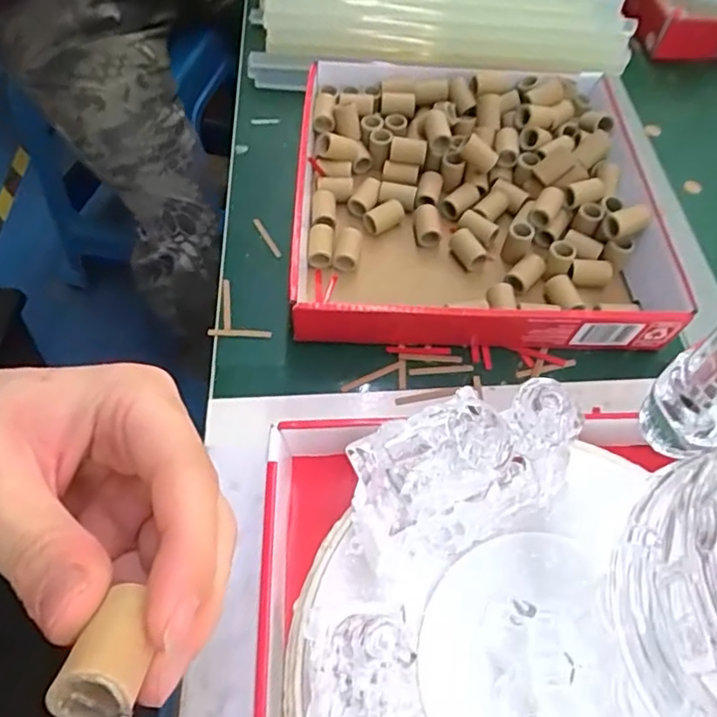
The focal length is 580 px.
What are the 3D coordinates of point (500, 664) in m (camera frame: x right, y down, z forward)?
(0.056, 0.120, 0.230)

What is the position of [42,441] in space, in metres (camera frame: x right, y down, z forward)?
(-0.092, 0.024, 0.170)

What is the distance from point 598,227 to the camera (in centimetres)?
38.7

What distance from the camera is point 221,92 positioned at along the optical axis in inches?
49.53

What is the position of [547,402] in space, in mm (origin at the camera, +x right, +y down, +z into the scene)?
(68, 16, 210)

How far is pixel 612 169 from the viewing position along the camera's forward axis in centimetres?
40.8

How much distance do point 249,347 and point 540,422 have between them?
0.205 m

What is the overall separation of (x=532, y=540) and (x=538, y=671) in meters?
0.053

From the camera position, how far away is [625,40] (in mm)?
487

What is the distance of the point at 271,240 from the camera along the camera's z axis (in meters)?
0.414

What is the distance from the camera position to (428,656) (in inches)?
9.20

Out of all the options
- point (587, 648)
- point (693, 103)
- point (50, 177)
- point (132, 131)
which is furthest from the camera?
point (50, 177)

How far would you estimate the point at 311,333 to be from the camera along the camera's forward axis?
1.165ft

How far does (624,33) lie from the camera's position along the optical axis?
487 millimetres

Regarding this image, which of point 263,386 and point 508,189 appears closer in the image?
point 263,386

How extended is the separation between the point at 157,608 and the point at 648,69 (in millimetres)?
572

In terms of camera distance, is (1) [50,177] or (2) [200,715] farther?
(1) [50,177]

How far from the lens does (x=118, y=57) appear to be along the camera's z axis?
0.780m

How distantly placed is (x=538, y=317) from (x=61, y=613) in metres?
0.276

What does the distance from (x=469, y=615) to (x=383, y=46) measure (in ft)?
1.472

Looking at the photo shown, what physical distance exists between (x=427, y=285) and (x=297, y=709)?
0.268 m

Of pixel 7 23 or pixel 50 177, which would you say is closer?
pixel 7 23

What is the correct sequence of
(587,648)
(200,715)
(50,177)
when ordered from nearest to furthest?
1. (587,648)
2. (200,715)
3. (50,177)
